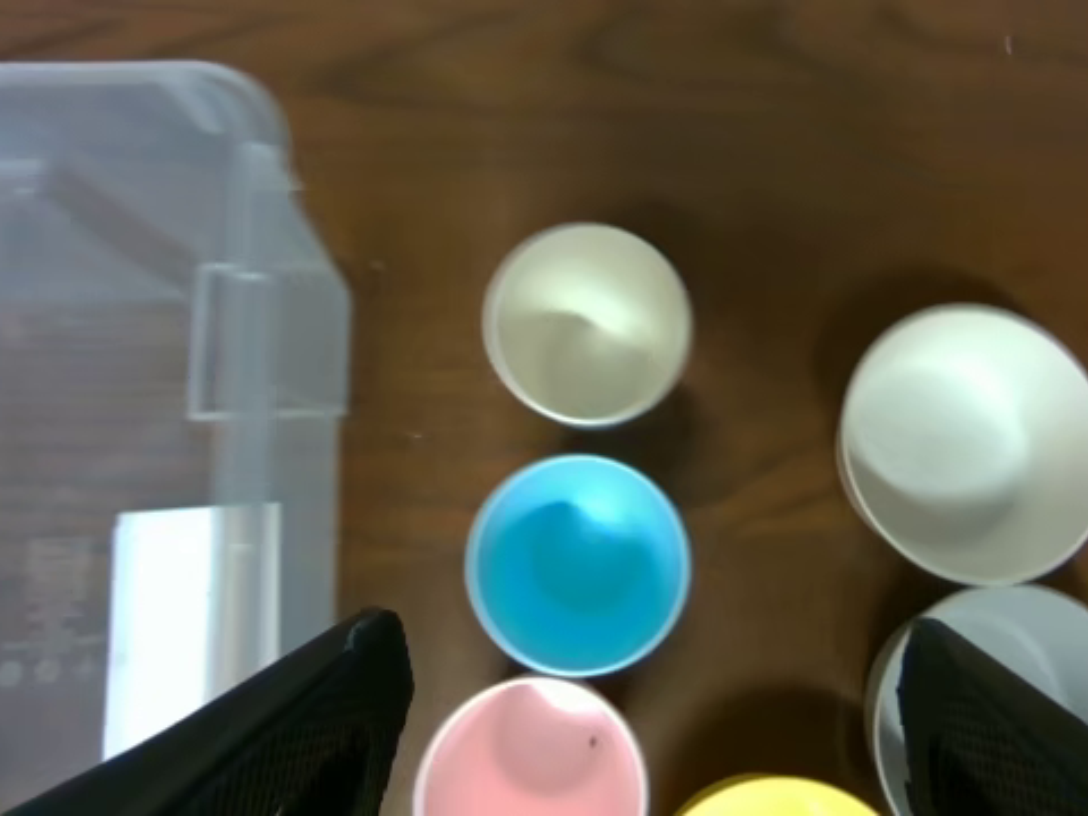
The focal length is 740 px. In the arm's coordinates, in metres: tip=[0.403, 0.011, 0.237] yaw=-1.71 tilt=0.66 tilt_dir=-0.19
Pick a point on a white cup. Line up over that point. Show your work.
White cup: pixel (588, 304)
Spot straight below the gripper: (624, 605)
Error right in the picture ≈ -0.018 m
Error up in the picture ≈ 0.131 m
Picture right, in the arm's axes = (cos(yaw), sin(yaw)) = (cos(-1.71), sin(-1.71)) = (-0.139, -0.990)
Picture up, in the arm's axes = (-sin(yaw), cos(yaw)) = (0.990, -0.139)
Move = error right * picture right + error up * picture up = -0.018 * (-0.139, -0.990) + 0.131 * (0.990, -0.139) = (0.132, 0.000) m
New position = tip + move = (0.403, 0.011) + (0.132, 0.000) = (0.535, 0.011) m
Length of the move = sqrt(0.132^2 + 0.000^2) = 0.132 m
Already lined up (within 0.02 m)? 0.132 >= 0.02, so no
